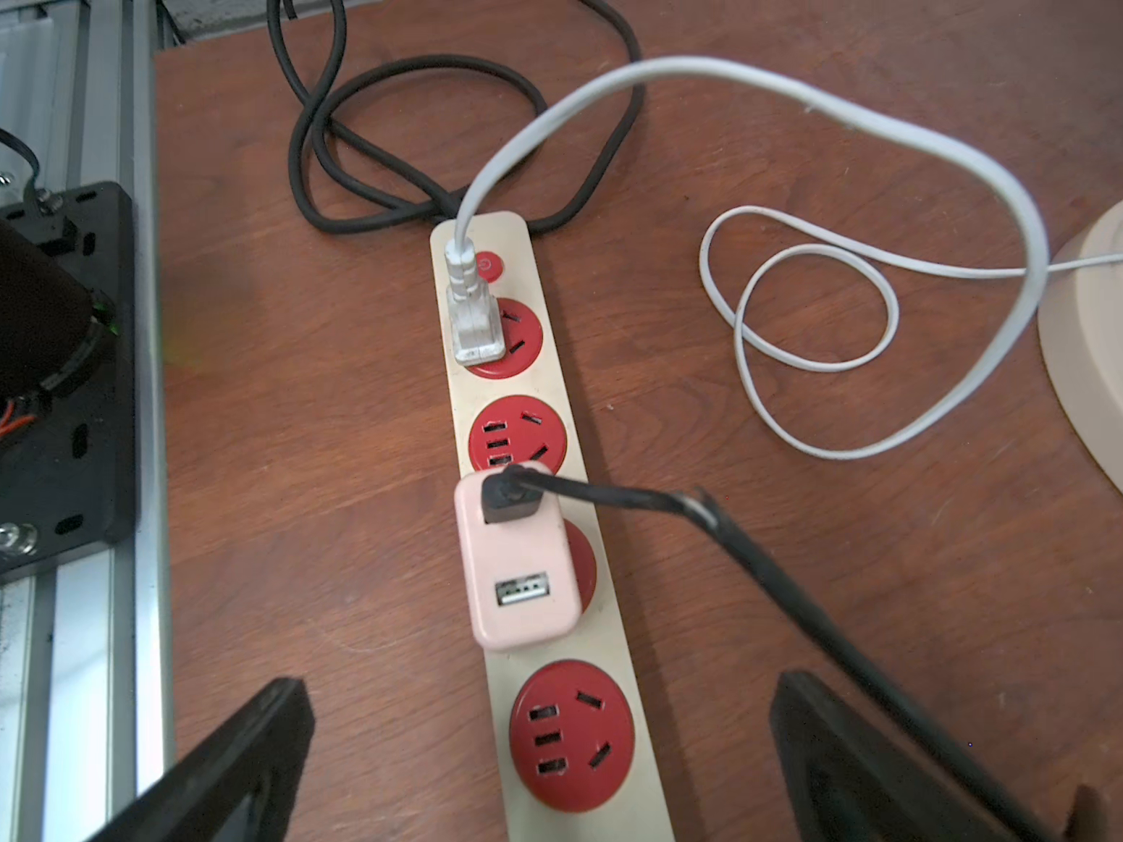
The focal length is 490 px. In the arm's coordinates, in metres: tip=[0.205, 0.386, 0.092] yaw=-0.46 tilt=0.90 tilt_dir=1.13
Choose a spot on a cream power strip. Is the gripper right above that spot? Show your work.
Cream power strip: at (574, 749)
Where the gripper would land: (550, 694)
Error right in the picture ≈ 0.007 m
Error up in the picture ≈ -0.013 m
Picture right, in the arm's axes = (cos(yaw), sin(yaw)) = (cos(-0.46), sin(-0.46)) = (0.896, -0.444)
Picture up, in the arm's axes = (-sin(yaw), cos(yaw)) = (0.444, 0.896)
Move = error right × picture right + error up × picture up = 0.007 × (0.896, -0.444) + (-0.013) × (0.444, 0.896) = (0.001, -0.015) m
New position = tip + move = (0.205, 0.386) + (0.001, -0.015) = (0.206, 0.371) m
Distance to move = √(0.001² + (-0.015)²) = 0.015 m
Lined up (within 0.02 m)? 0.015 < 0.02, so yes
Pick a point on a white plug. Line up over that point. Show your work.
White plug: at (477, 333)
Where the gripper would land: (550, 694)
Error right in the picture ≈ -0.027 m
Error up in the picture ≈ 0.111 m
Picture right, in the arm's axes = (cos(yaw), sin(yaw)) = (cos(-0.46), sin(-0.46)) = (0.896, -0.444)
Picture up, in the arm's axes = (-sin(yaw), cos(yaw)) = (0.444, 0.896)
Move = error right × picture right + error up × picture up = -0.027 × (0.896, -0.444) + 0.111 × (0.444, 0.896) = (0.025, 0.111) m
New position = tip + move = (0.205, 0.386) + (0.025, 0.111) = (0.230, 0.497) m
Distance to move = √(0.025² + 0.111²) = 0.114 m
Lined up to begin with (within 0.02 m)? 0.114 ≥ 0.02, so no
